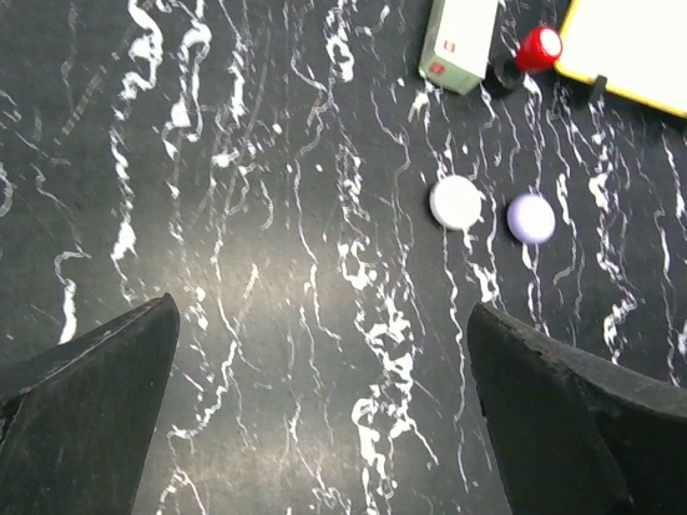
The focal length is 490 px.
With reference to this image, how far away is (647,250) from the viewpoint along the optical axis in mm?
554

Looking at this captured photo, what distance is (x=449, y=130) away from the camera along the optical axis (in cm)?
47.8

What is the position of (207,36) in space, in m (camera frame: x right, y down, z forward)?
(-0.115, -0.186, 0.402)

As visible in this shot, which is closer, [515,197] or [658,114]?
[515,197]

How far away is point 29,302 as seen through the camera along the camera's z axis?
0.33 metres

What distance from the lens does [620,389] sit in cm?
7.9

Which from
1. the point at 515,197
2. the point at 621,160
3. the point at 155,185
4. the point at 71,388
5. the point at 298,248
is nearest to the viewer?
the point at 71,388

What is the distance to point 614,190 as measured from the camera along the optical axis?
54.8 centimetres

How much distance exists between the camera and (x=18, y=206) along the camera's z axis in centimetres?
33.5

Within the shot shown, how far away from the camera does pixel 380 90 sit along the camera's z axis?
45.6cm

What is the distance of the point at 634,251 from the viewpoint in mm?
546

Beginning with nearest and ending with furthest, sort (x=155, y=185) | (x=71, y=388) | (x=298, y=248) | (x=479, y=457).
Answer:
(x=71, y=388) < (x=155, y=185) < (x=298, y=248) < (x=479, y=457)

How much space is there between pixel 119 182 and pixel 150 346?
0.28m

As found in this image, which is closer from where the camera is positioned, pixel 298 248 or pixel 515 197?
pixel 298 248

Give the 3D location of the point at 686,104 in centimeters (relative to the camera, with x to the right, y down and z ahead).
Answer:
(39.1, -17.5, 56.1)

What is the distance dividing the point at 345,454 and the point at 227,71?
1.085 feet

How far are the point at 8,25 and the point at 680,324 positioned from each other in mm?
704

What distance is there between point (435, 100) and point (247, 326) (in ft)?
0.93

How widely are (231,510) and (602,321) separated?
0.40 meters

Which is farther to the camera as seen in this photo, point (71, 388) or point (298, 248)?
point (298, 248)

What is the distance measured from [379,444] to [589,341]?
250 millimetres

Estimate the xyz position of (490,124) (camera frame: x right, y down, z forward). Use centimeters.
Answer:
(14.9, -13.6, 49.8)

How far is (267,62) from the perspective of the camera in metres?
0.42
